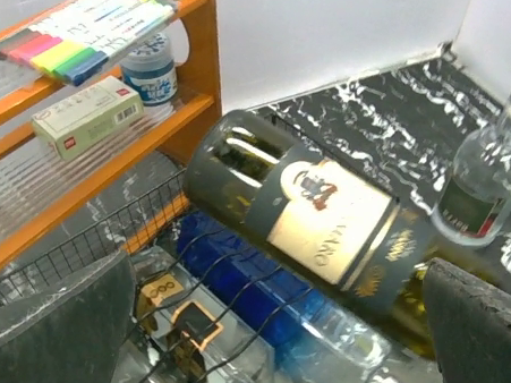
Prompt: Is the wine bottle at pixel (356,243) left or right of the robot hand? Reply in plain English.
Response: It's right for the wine bottle at pixel (356,243).

Prompt: fingertips to the wine bottle at pixel (356,243), forward component along the gripper's axis only in mm? No need to be exact. Reply in plain English.
Response: Estimated 97 millimetres.

